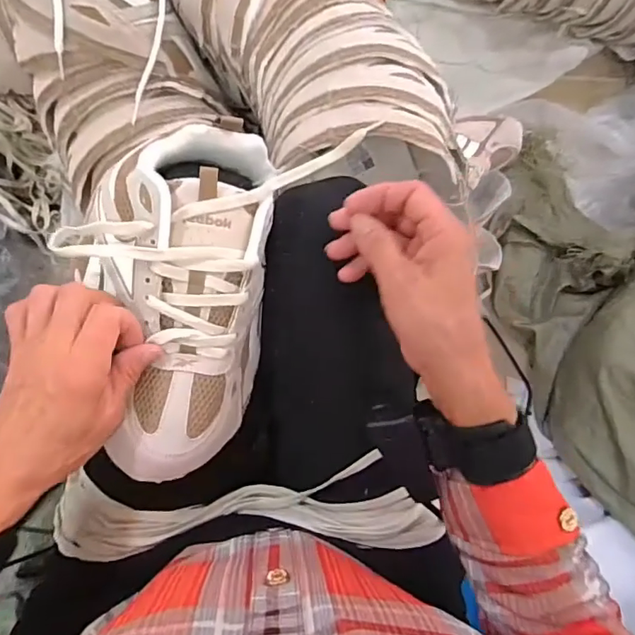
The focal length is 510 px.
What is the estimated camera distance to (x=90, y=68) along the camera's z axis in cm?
42.9

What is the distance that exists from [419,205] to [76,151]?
34.8 cm

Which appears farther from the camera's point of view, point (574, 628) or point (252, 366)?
point (252, 366)

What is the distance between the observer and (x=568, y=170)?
2.620 ft

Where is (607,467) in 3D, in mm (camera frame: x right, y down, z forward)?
(412, 214, 720)

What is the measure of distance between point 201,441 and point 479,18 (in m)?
0.857

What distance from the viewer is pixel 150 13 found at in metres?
0.413

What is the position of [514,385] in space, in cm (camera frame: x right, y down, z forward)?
(33.0, 11.3, 85.0)

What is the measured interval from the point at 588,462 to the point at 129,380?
683 millimetres

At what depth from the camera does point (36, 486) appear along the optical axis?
0.287m

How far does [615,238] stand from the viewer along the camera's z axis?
0.775 metres

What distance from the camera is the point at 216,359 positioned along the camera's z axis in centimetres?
34.1

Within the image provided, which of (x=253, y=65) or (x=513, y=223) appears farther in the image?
(x=513, y=223)

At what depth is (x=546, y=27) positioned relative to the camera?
851mm

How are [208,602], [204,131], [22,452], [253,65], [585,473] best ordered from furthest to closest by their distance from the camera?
[585,473]
[253,65]
[204,131]
[22,452]
[208,602]

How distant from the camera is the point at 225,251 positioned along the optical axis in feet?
1.092

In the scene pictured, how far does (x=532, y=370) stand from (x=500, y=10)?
1.938ft

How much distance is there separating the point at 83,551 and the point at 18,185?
57.7 centimetres

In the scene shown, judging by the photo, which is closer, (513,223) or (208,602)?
(208,602)

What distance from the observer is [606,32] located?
825mm

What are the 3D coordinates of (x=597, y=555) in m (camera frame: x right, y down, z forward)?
(0.454, 0.385, 0.820)

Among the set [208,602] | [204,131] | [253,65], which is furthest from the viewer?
[253,65]

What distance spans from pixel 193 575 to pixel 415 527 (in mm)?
178
